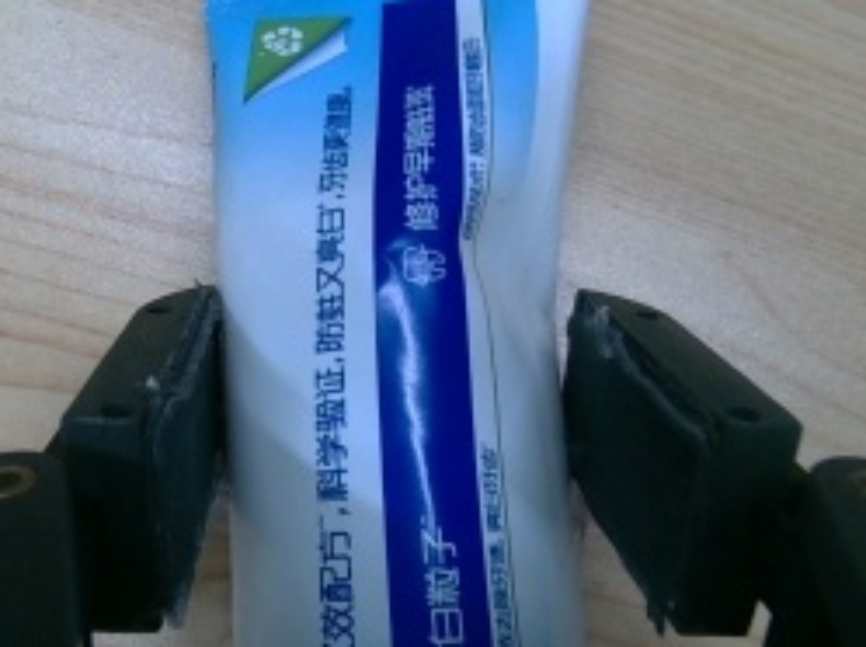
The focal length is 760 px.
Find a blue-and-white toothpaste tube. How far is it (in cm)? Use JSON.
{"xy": [398, 53], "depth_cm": 10.2}
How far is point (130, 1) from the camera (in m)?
0.123
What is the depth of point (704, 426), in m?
0.069
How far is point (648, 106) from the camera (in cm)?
12.3
